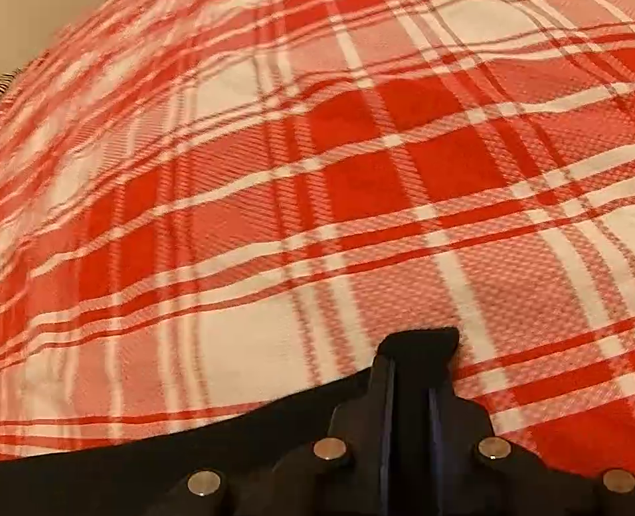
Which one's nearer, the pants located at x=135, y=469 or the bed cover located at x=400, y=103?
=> The pants
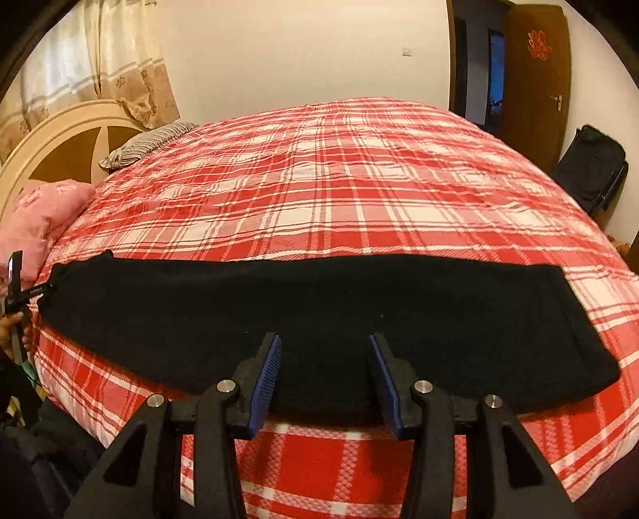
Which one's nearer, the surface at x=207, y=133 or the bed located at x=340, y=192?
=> The bed located at x=340, y=192
